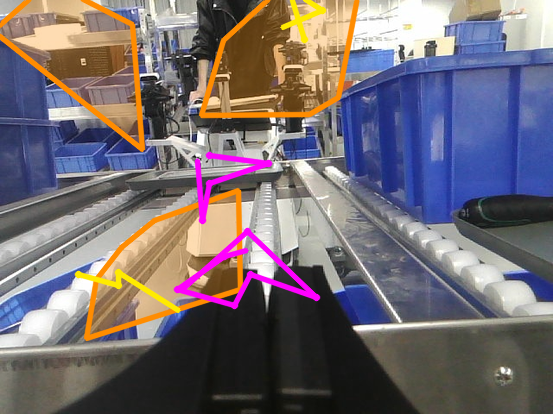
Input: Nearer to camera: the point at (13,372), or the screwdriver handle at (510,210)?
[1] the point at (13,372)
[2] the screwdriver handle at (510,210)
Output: [1] the point at (13,372)
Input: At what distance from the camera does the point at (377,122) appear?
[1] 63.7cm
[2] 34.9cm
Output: [1] 63.7cm
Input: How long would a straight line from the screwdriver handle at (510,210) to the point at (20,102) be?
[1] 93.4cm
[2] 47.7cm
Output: [1] 93.4cm
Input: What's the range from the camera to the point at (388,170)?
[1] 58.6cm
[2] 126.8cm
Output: [1] 58.6cm
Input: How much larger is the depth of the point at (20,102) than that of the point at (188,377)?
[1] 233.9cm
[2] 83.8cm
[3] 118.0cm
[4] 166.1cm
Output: [2] 83.8cm
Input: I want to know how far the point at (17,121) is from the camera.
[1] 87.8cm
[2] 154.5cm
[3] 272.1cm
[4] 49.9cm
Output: [1] 87.8cm
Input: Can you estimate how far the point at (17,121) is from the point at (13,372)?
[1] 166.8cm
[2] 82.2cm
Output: [2] 82.2cm
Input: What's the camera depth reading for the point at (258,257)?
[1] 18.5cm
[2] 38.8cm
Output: [2] 38.8cm
